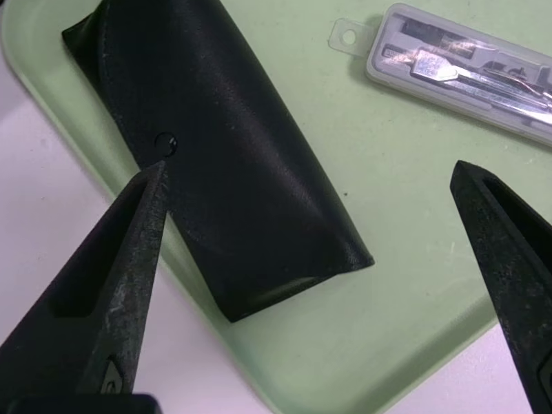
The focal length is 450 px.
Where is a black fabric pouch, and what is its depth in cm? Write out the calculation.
Location: (160, 51)
Endpoints: (141, 167), (274, 89)
Span in pixels = √((274 - 141)² + (167 - 89)²) = 154 px
Actual span ≈ 6.5 cm
Distance = focal length · actual span / span in pixels = 450 · 6.5 / 154 = 19.0 cm
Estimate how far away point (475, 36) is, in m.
0.204
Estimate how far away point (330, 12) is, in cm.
21.8
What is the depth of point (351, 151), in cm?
21.6
